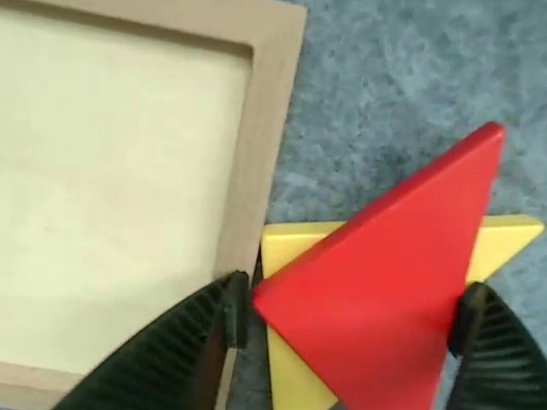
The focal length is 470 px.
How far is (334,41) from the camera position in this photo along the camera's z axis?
0.349 ft

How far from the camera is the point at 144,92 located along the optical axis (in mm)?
109

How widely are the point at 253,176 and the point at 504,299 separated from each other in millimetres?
77

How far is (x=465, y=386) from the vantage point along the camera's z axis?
8.4 cm

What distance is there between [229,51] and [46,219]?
0.210 feet

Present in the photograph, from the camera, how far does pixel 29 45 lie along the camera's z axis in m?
0.107

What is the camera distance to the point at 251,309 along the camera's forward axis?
133 mm

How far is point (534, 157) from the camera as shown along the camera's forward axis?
0.114m

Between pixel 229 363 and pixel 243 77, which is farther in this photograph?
pixel 229 363

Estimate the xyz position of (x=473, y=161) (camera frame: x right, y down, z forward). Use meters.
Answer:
(0.042, -0.009, 0.098)

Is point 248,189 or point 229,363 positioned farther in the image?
point 229,363

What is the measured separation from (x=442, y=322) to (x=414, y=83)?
5.7 centimetres

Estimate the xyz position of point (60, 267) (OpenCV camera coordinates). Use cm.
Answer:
(-5.7, 1.7, 12.6)

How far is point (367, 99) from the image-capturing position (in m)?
0.111

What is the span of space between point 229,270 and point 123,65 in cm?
5.5

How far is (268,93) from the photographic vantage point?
10.2 cm

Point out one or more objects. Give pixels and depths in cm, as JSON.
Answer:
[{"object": "yellow triangle", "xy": [291, 250], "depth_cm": 11.6}, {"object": "red triangle", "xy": [385, 279], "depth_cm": 10.9}]
